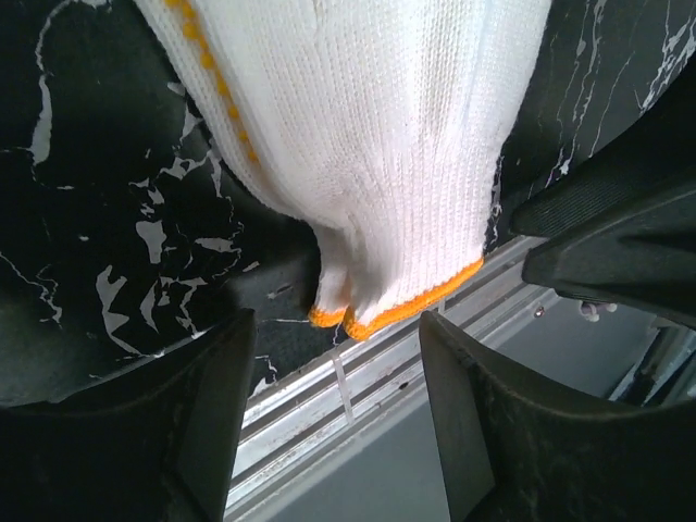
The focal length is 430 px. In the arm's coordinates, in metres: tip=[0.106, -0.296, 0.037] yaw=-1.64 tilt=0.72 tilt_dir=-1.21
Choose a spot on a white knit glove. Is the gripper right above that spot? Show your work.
White knit glove: pixel (377, 106)
Where the gripper would land: (296, 283)
Gap right in the picture ≈ 0.018 m
Gap up in the picture ≈ 0.067 m
Picture right, in the arm's axes = (cos(yaw), sin(yaw)) = (cos(-1.64), sin(-1.64)) = (-0.069, -0.998)
Picture up, in the arm's axes = (-sin(yaw), cos(yaw)) = (0.998, -0.069)
Move = gap right · picture right + gap up · picture up = 0.018 · (-0.069, -0.998) + 0.067 · (0.998, -0.069) = (0.066, -0.023) m
New position = tip + move = (0.106, -0.296) + (0.066, -0.023) = (0.172, -0.319) m
Distance to move = √(0.066² + (-0.023)²) = 0.070 m
Lined up (within 0.02 m)? 0.070 ≥ 0.02, so no
